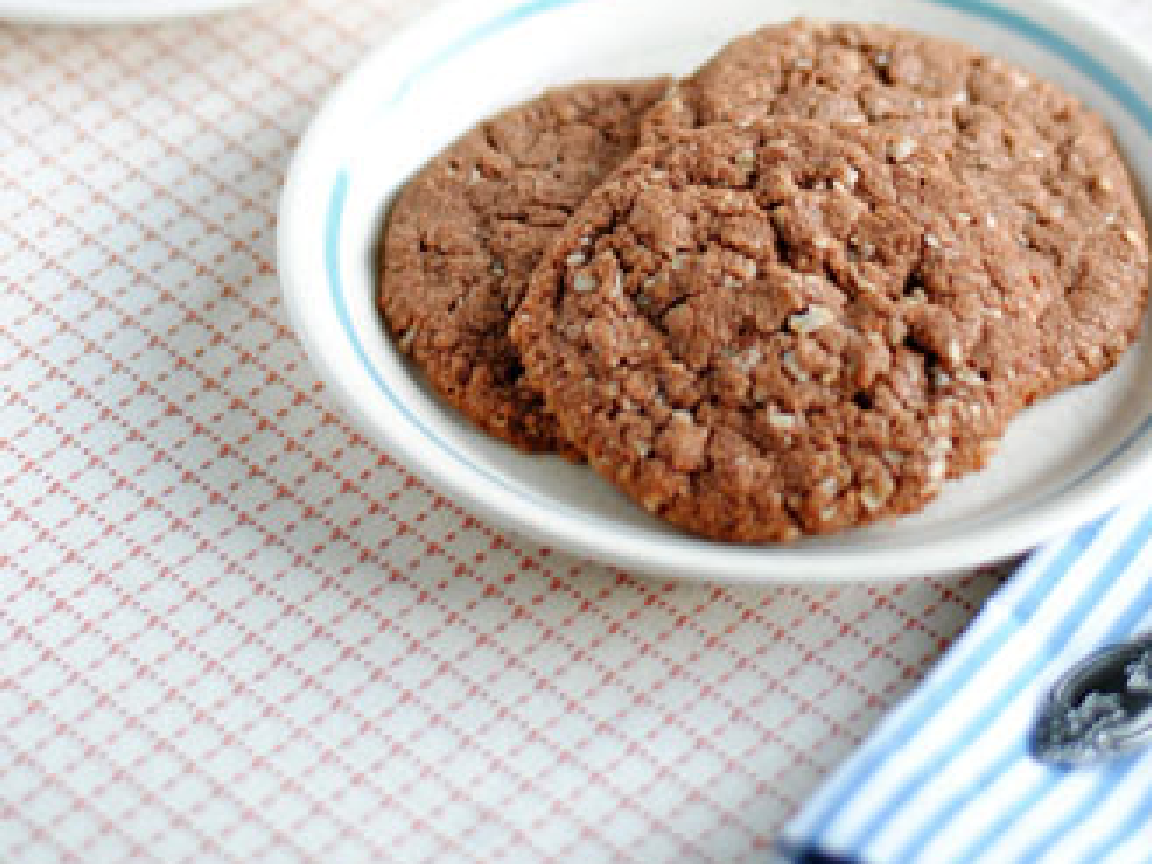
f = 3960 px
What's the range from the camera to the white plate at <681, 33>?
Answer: The range from the camera to the white plate at <681, 33> is 27.3 inches.
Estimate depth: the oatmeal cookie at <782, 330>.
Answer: The oatmeal cookie at <782, 330> is at a depth of 24.1 inches.
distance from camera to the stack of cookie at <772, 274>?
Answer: The camera depth at the stack of cookie at <772, 274> is 24.3 inches.
